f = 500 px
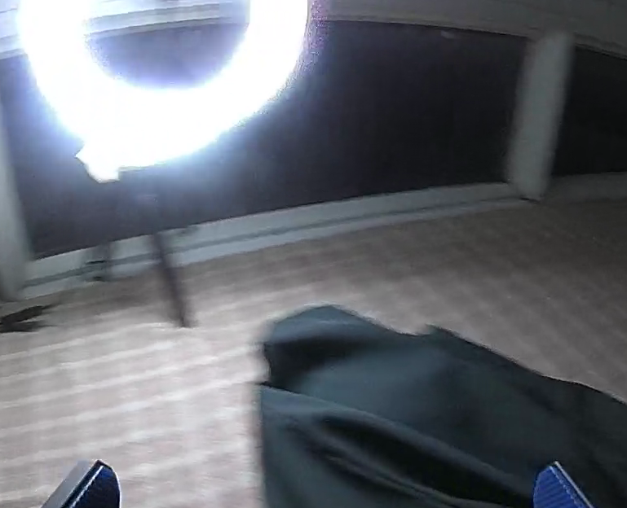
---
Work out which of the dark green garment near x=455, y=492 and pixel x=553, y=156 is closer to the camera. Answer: dark green garment near x=455, y=492
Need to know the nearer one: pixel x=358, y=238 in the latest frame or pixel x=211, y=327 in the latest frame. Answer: pixel x=211, y=327 in the latest frame
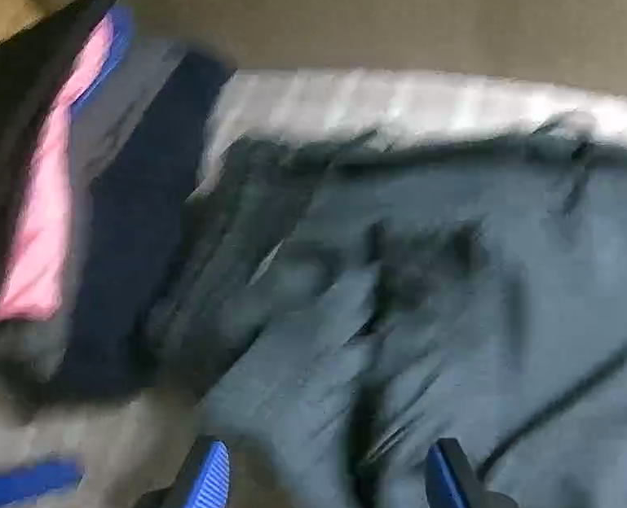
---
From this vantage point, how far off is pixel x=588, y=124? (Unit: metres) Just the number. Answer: 0.282
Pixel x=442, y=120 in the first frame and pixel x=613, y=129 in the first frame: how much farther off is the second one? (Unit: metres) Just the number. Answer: 0.149
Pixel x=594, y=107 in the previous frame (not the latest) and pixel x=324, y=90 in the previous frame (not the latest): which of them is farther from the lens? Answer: pixel x=594, y=107 in the previous frame (not the latest)
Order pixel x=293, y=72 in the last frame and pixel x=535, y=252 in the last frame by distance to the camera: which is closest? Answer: pixel x=535, y=252 in the last frame
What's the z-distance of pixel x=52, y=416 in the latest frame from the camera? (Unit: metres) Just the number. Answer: 0.329
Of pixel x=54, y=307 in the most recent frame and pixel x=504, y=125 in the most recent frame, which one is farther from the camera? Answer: pixel x=504, y=125 in the most recent frame
